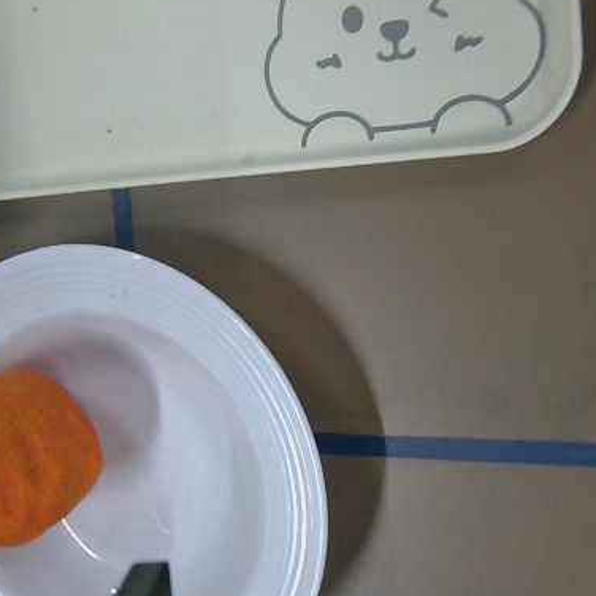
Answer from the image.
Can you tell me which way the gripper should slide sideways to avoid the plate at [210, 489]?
right
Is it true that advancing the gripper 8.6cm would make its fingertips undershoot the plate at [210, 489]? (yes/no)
yes
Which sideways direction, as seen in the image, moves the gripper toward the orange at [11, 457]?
left
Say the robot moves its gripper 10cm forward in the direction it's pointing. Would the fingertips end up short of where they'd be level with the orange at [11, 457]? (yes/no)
yes
